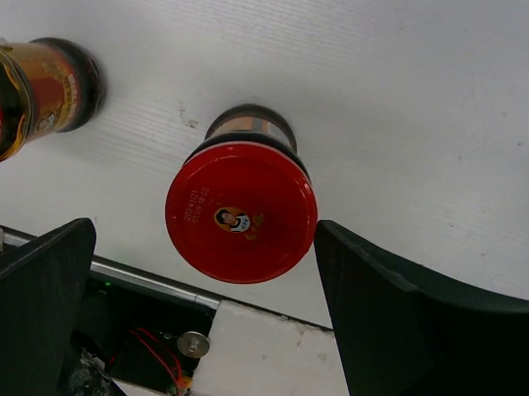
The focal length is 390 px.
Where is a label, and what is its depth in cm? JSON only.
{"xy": [48, 71], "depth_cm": 21.4}
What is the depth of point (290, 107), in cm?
27.3
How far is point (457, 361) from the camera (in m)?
0.061
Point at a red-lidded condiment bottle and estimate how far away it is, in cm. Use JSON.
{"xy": [243, 213], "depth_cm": 15.9}
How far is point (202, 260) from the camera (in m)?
0.170
